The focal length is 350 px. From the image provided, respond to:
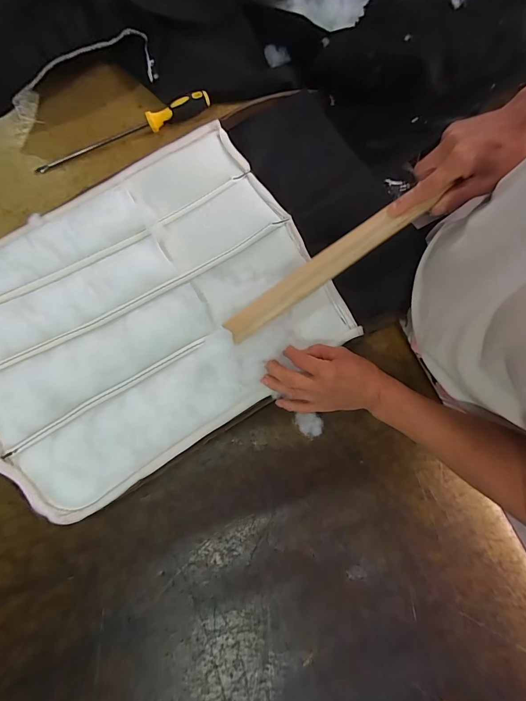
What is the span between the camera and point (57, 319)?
461 millimetres

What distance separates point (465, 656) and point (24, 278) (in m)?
0.75

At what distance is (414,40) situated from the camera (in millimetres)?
477

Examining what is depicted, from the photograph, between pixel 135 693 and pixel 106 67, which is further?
pixel 106 67

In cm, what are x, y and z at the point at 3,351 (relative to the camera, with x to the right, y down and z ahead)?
(-32.9, -0.3, 44.7)

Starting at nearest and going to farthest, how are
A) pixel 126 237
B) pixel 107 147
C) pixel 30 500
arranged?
pixel 30 500 < pixel 126 237 < pixel 107 147

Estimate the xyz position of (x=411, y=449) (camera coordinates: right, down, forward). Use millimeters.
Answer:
(203, 130, 486)

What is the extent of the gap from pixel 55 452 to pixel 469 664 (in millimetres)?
570

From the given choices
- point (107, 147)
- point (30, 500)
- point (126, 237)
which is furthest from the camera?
point (107, 147)

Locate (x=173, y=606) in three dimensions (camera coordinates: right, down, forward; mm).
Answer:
(-114, 319, 472)

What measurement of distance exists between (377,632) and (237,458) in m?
0.27

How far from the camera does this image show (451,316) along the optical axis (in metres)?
0.34

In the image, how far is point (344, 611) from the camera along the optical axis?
47.4cm

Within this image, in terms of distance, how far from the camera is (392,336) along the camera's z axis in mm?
508

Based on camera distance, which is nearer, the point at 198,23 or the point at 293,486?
the point at 293,486

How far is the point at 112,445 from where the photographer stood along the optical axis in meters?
0.45

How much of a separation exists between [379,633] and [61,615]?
40.1cm

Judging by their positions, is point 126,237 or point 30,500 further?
point 126,237

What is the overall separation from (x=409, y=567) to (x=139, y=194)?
0.64 metres

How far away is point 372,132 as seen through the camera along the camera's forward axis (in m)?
0.59

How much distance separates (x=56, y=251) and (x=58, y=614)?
1.558 feet

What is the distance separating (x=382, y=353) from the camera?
1.660ft

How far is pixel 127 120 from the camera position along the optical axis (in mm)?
567
